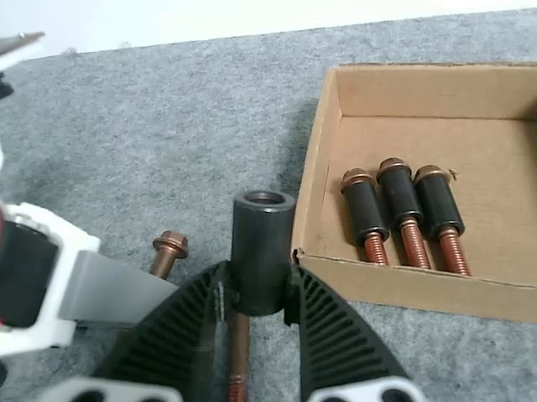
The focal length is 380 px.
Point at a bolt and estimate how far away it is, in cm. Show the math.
Position in the image: (394, 176)
Opposite edges: (393, 217), (421, 209)
Apparent size = √((421 − 393)² + (217 − 209)²) = 29 px
Physical size ≈ 1.5 cm
Depth = focal length × physical size ÷ apparent size = 380 × 1.5 ÷ 29 = 19.7 cm
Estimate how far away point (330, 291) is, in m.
0.110
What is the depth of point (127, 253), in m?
0.223
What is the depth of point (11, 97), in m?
0.364
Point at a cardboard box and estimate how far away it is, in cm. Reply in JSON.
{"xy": [463, 119], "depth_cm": 26.5}
